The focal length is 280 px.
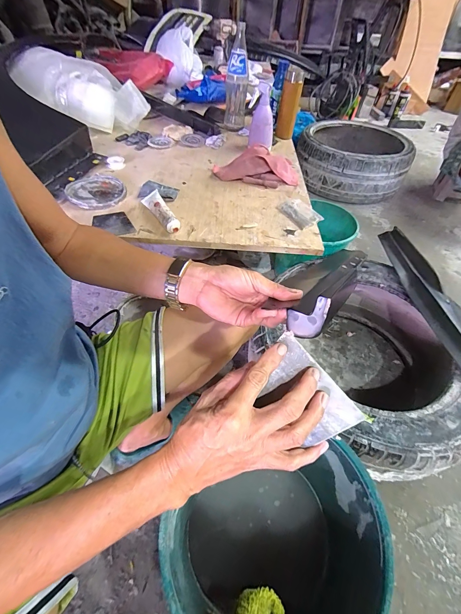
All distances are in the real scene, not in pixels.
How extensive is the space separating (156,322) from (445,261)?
1363mm

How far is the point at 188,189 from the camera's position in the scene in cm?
82.1

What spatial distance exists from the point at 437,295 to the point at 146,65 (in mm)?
1617

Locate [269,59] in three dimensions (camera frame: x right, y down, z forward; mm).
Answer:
(259, -1638, 1860)

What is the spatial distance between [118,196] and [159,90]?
824 mm

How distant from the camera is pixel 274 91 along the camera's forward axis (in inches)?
41.10

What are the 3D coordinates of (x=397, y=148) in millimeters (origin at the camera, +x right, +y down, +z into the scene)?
(1015, -961, 1708)

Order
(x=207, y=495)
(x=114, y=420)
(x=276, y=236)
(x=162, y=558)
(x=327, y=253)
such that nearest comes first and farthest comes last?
(x=162, y=558) < (x=114, y=420) < (x=207, y=495) < (x=276, y=236) < (x=327, y=253)

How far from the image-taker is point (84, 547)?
0.790ft

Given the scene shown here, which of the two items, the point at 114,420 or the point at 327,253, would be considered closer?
the point at 114,420

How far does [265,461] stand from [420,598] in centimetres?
62.8

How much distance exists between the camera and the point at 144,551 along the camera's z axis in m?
0.593

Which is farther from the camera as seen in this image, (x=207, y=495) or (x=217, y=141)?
(x=217, y=141)

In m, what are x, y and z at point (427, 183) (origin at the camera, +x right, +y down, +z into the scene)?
(1.219, -0.765, 1.747)

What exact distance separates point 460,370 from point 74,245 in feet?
2.727

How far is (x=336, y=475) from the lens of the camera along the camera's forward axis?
1.598 feet

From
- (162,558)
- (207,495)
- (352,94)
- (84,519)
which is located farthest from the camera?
(352,94)

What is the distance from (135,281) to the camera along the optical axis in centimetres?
36.5

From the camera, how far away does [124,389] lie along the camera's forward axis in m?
0.496

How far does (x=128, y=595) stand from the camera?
0.549 m

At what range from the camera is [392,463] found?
0.544 m

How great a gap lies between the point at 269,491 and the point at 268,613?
0.237 meters

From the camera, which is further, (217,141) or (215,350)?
(217,141)
